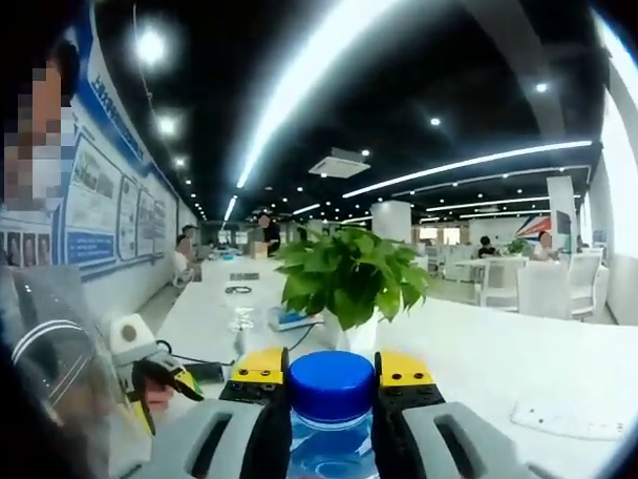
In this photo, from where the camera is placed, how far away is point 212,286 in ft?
4.253

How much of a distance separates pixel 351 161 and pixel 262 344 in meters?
3.599

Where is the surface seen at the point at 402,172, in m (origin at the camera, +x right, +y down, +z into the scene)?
(1.669, -1.360, 4.131)

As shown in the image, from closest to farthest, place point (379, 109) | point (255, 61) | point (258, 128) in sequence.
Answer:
point (255, 61) < point (379, 109) < point (258, 128)

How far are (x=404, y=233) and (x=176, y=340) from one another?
4.945 meters

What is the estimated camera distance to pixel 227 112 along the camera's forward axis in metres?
2.516

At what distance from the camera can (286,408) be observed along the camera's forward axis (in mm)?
66

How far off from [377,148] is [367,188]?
1442 mm

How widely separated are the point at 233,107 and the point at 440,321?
313.2 cm

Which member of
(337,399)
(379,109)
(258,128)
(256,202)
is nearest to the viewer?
(337,399)

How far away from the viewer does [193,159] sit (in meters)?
3.634

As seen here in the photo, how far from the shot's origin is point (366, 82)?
6.687 ft

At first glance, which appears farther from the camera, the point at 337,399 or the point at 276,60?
the point at 276,60

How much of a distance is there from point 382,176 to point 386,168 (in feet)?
1.140

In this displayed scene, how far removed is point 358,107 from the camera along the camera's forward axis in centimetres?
251.3

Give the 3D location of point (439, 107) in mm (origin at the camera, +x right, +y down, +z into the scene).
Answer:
(1521, -1732, 2201)

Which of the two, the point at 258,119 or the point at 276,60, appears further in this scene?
the point at 258,119

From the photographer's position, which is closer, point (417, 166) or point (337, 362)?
point (337, 362)

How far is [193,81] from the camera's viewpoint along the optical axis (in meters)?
1.813

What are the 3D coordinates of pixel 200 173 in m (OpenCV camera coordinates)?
(-2.595, -1.432, 4.224)

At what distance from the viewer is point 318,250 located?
46.1 cm

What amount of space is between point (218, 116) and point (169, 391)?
3279 mm

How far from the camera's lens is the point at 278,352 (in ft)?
0.316
